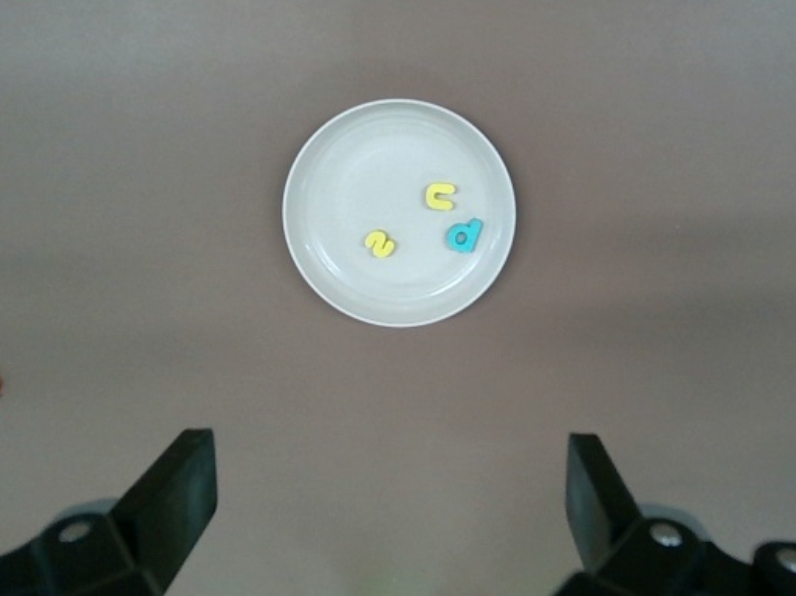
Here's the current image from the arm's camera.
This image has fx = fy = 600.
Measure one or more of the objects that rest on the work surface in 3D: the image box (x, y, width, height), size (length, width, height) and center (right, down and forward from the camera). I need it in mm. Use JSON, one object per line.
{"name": "white plate", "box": [283, 99, 233, 228], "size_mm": [195, 194, 15], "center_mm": [1, -71, 524]}

